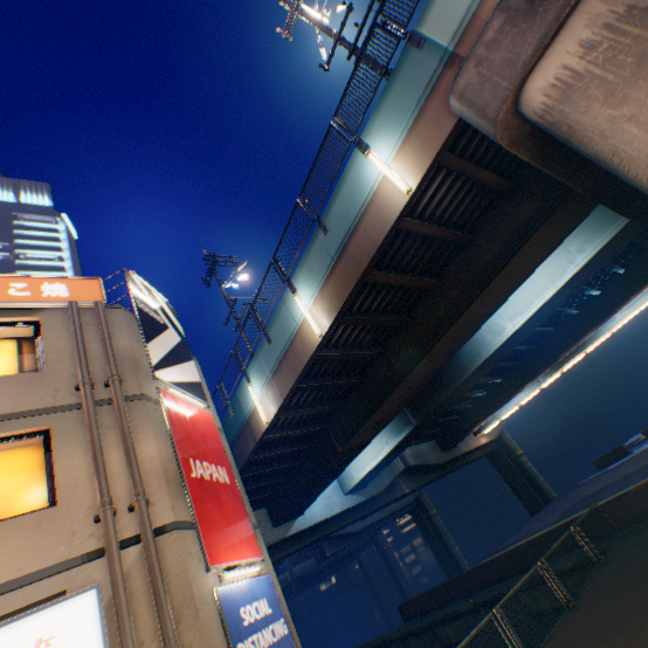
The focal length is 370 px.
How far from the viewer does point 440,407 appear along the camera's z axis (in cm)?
1965

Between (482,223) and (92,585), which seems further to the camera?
(482,223)

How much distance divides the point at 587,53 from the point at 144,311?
11.6 m

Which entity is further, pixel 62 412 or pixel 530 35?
pixel 62 412

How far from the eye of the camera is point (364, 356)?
1375cm

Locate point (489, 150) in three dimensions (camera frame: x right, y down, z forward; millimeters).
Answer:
(4175, -4353, 9248)

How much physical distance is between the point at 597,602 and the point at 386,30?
14.8 m

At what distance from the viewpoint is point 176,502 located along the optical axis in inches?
300

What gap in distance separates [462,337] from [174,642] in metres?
11.3

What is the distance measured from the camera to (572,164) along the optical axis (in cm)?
733

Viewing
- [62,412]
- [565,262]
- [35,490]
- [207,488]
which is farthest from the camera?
[565,262]

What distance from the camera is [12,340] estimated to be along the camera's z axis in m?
9.10

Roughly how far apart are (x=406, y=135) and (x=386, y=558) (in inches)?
2667

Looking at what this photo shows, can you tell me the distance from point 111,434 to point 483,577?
57.5 feet

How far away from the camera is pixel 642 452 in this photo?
2646 centimetres

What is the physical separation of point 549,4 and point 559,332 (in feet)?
75.4

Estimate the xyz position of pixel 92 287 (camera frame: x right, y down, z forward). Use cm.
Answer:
(-616, -98, 1032)

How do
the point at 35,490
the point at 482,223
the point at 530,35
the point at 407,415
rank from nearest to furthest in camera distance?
the point at 530,35, the point at 35,490, the point at 482,223, the point at 407,415

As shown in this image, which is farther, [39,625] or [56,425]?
[56,425]

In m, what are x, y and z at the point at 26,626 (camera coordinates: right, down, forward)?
(-4.15, 4.24, 5.40)

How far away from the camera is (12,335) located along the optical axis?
9.20 meters

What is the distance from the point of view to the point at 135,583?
6.39 meters

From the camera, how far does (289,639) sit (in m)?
8.41
